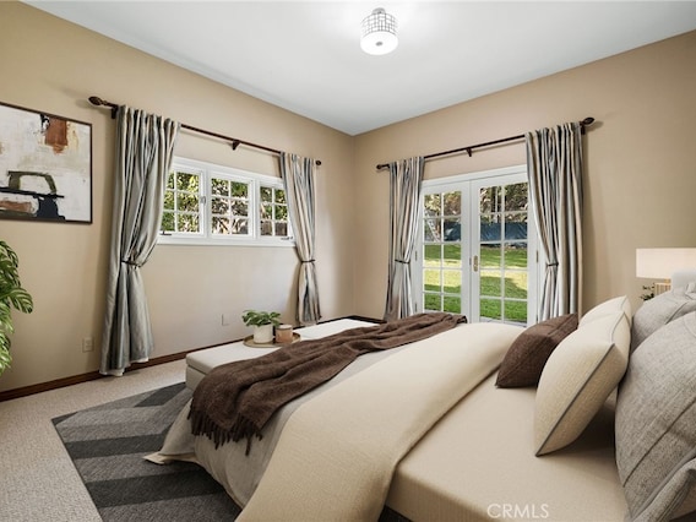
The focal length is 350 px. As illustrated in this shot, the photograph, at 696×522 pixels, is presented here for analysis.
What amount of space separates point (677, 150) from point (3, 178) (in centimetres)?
540

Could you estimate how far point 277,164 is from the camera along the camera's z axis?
4.39 meters

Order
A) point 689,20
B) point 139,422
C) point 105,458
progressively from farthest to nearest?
point 689,20
point 139,422
point 105,458

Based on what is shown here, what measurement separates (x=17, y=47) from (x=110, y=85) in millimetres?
599

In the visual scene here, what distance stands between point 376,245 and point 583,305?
267cm

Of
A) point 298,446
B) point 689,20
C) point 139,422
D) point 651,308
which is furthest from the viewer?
point 689,20

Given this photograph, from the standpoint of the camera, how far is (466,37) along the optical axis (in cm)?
303

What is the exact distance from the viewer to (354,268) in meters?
5.44

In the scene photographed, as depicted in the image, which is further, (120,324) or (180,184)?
(180,184)

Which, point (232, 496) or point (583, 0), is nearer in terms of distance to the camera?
point (232, 496)

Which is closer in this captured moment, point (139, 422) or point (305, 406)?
point (305, 406)

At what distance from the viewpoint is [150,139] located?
127 inches

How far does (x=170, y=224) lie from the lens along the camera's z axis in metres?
3.55

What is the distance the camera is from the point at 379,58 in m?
3.38

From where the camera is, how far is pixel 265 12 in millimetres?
2754

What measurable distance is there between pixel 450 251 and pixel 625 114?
218 centimetres

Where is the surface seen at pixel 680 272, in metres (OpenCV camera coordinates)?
(2.02, 0.07, 2.09)

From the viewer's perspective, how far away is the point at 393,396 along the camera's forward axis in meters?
1.22

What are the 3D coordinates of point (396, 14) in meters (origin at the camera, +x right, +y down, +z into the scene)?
(0.38, -1.94, 2.73)

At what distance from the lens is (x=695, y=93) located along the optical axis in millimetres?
2894

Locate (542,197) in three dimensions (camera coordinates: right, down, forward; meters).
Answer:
(2.02, -0.65, 3.58)

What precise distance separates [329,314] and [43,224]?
3.34m

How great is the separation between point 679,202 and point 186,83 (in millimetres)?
4743
